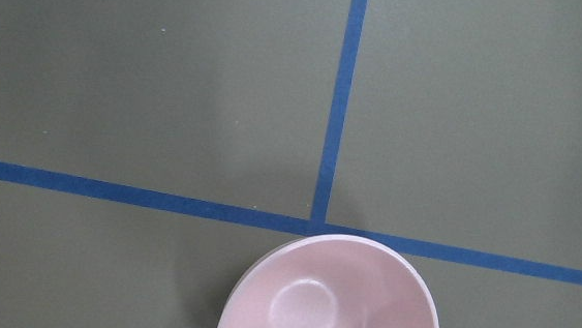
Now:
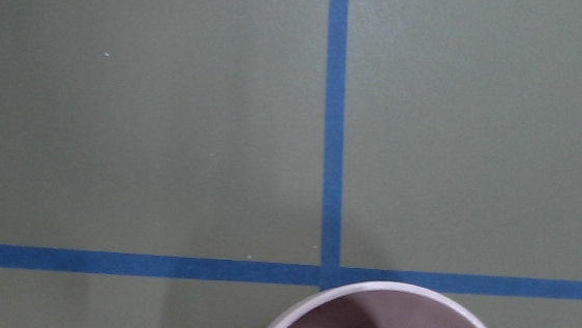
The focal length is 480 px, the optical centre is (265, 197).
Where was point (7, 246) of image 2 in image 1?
[68, 175]
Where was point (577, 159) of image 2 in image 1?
[530, 162]
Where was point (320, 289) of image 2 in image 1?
[306, 236]
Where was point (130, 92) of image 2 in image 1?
[177, 62]
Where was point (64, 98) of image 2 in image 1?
[123, 61]
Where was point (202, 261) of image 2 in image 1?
[218, 205]
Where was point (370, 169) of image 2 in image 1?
[361, 149]
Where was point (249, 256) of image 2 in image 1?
[256, 206]
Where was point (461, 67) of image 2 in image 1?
[449, 74]
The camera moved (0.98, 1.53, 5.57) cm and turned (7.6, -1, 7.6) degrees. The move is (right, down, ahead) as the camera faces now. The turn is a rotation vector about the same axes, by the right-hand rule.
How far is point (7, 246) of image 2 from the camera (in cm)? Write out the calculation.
Match in image 1: (68, 175)
Lens distortion: small
With the camera's turn undone = (68, 175) rotated by (-7.6, 1, -7.6) degrees = (80, 264)
Parallax in x = 80 - 7 = 73 px
Pixels from centre = 80 - 265 = -185 px
Depth = (focal length * move right - pixels from centre * move ahead) / parallax = (480 * 0.98 - (-185) * 5.57) / 73 = (470.4 - (-1030.45)) / 73 = 1500.85 / 73 = 20.6 cm
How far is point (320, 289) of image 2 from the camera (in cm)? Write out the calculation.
Match in image 1: (306, 236)
Lens distortion: small
With the camera's turn undone = (306, 236) rotated by (-7.6, 1, -7.6) degrees = (324, 295)
Parallax in y = 295 - 289 = 6 px, too small to triangulate
Estimated depth ≈ 22.9 cm
